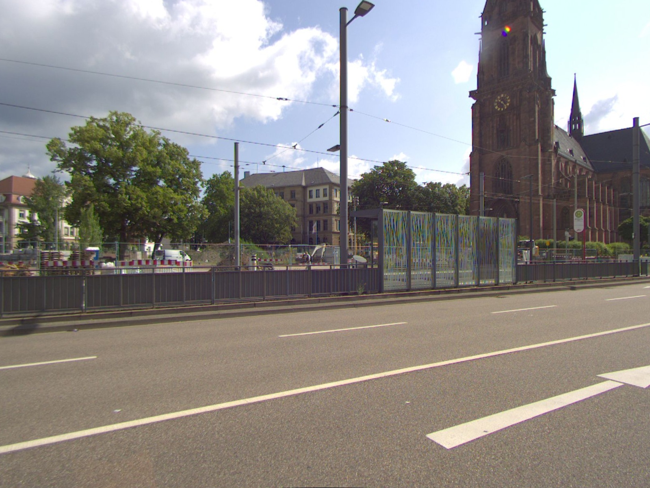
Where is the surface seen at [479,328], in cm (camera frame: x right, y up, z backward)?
(291, -153, -753)

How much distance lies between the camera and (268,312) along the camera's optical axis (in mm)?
9948

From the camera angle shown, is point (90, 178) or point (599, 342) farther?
point (90, 178)

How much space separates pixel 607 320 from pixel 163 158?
2414 inches

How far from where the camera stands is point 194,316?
372 inches

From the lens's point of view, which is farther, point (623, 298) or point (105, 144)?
point (105, 144)

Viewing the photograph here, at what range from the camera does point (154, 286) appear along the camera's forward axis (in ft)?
31.6

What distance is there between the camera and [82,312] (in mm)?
8726

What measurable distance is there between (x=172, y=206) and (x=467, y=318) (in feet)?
179

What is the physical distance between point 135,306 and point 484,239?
12806mm

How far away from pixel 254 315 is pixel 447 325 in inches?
172

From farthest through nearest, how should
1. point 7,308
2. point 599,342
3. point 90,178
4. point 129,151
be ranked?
point 90,178, point 129,151, point 7,308, point 599,342

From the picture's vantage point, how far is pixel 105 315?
883 cm

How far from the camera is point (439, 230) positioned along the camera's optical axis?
574 inches

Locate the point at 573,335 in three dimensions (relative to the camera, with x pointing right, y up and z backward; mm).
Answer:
(4234, -1502, -6777)

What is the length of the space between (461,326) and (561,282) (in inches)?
516

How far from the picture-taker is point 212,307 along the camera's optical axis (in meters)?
10.0

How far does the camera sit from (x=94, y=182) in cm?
5350

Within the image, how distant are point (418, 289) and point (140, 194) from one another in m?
50.4

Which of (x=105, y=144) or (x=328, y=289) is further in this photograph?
(x=105, y=144)

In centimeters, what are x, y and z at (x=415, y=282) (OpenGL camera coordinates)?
(357, -145, -1563)

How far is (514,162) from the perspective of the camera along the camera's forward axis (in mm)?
75799

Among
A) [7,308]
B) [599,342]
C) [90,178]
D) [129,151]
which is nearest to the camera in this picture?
[599,342]
